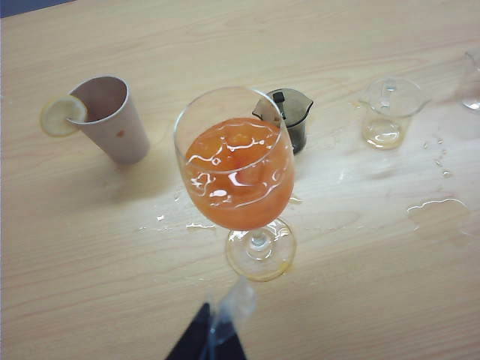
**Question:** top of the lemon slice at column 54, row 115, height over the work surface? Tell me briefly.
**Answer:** It reaches 0.116 m.

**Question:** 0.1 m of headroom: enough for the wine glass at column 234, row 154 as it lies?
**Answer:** nope

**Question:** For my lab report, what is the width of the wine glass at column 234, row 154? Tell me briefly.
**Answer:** Just about 0.070 m.

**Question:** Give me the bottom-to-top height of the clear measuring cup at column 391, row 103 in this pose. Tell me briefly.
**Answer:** It stands 0.041 m high.

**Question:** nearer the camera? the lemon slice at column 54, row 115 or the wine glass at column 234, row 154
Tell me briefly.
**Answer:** The wine glass is in front.

